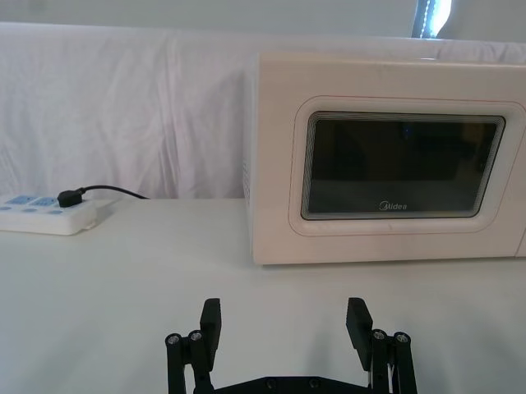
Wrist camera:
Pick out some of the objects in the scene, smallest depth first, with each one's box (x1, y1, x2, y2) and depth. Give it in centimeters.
- white microwave oven: [243, 53, 526, 264], 35.8 cm
- white power strip: [0, 195, 96, 236], 47.8 cm
- black power plug: [57, 190, 83, 208], 49.9 cm

